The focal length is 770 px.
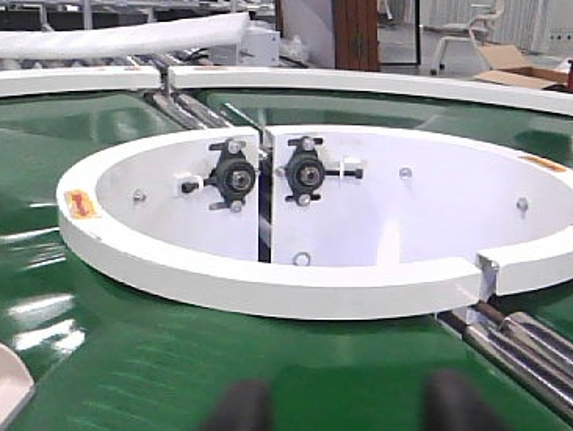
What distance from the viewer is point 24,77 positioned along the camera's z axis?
1.431m

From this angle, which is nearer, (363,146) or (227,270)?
(227,270)

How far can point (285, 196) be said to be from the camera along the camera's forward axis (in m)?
1.188

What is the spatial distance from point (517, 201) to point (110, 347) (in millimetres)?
639

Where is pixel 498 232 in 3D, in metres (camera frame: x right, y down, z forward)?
(0.298, 0.024, 1.072)

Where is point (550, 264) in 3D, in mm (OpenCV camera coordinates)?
(252, 47, 727)

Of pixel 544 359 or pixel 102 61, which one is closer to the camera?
pixel 544 359

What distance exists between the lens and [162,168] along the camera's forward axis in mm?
1032

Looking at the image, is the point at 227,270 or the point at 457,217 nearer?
the point at 227,270

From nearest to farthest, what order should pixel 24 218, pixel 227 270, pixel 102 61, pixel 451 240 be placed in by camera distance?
1. pixel 227 270
2. pixel 24 218
3. pixel 451 240
4. pixel 102 61

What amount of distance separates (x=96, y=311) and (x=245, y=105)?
0.922m

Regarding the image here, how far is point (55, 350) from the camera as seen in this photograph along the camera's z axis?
0.612 metres

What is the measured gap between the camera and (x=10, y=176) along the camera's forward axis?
40.58 inches

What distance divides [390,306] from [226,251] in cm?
46.4

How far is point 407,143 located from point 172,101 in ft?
1.693

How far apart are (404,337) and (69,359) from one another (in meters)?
0.266

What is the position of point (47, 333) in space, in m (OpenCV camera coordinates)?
(-0.191, 0.095, 0.637)

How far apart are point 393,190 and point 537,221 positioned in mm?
257

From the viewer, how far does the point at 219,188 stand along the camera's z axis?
110.4cm

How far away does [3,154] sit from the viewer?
1.128 m

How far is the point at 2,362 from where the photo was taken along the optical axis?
57.0 centimetres

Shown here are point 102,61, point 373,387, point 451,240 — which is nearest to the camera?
point 373,387

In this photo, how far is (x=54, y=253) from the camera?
0.795 meters
